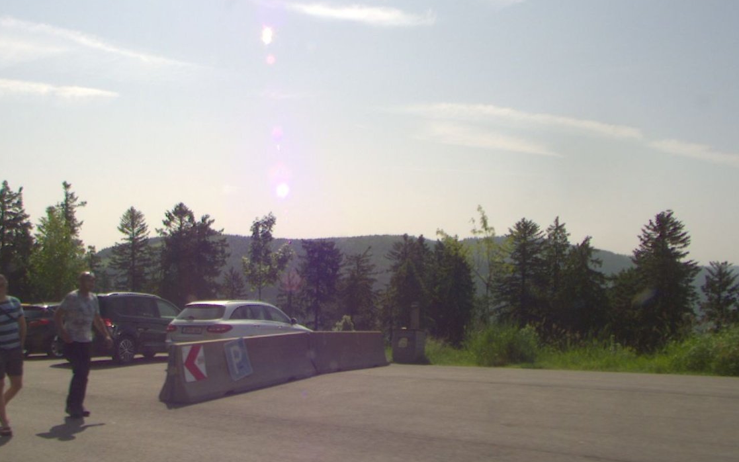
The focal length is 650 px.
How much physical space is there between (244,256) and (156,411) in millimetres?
12730

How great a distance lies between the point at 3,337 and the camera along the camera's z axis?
6740mm

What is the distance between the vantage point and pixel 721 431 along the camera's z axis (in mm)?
7611

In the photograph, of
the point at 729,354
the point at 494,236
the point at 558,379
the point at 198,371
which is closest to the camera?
the point at 198,371

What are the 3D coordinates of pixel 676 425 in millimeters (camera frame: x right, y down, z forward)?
(3552, 2204, 7929)

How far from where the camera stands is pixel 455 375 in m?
13.1

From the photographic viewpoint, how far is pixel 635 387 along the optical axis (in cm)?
1147

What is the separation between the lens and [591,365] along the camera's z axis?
15.8 meters

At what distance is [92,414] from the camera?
777 centimetres

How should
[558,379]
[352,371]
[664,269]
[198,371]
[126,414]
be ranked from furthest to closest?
[664,269] > [352,371] > [558,379] > [198,371] > [126,414]

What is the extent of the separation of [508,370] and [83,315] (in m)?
10.1

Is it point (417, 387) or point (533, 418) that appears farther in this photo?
point (417, 387)

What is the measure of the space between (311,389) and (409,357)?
6.67 metres

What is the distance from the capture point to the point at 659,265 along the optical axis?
7981 centimetres

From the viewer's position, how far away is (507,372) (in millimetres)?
14508

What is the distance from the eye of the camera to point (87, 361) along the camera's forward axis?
25.7 feet

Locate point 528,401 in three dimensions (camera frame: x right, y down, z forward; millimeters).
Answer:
(2278, 2375, 9577)

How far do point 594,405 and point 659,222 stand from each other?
79.4 metres

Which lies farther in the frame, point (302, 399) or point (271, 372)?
point (271, 372)

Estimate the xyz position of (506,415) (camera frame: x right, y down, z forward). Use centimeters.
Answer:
(172, 226, 840)

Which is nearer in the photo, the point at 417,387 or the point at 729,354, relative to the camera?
the point at 417,387

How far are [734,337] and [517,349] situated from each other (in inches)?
179

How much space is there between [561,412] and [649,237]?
79108mm
